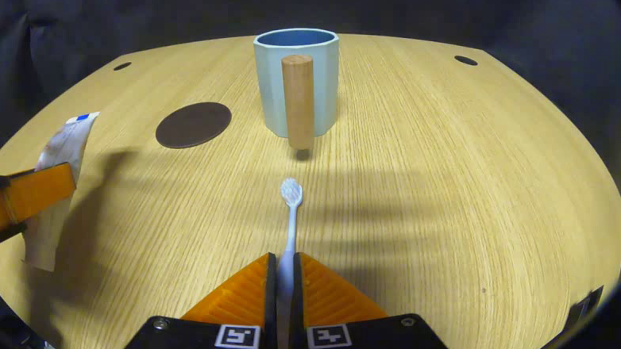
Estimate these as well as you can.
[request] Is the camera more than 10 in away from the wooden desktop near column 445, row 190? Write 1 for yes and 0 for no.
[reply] 0
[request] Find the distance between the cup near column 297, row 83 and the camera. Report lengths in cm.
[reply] Somewhere near 15.7 cm.
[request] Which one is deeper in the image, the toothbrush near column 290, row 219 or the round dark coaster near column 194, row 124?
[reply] Farther: the round dark coaster
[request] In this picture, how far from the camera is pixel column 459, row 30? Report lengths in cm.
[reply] 43.7 cm, roughly.
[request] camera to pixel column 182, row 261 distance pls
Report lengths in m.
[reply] Around 0.148 m.
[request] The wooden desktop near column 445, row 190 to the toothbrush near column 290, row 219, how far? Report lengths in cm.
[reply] About 12.7 cm apart.
